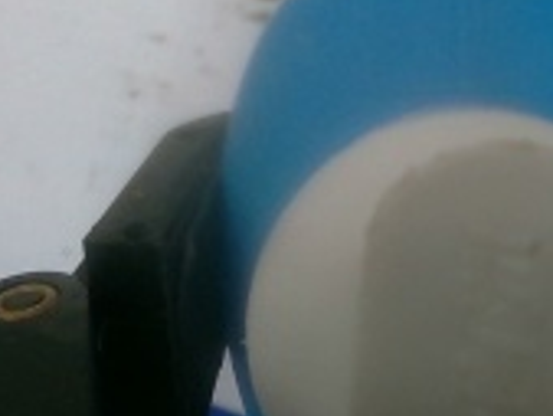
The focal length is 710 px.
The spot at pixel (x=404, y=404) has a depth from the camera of 0.07 m.
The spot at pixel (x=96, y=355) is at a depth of 0.07 m.
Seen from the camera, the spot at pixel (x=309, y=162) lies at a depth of 0.08 m.
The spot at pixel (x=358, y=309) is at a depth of 0.07 m.
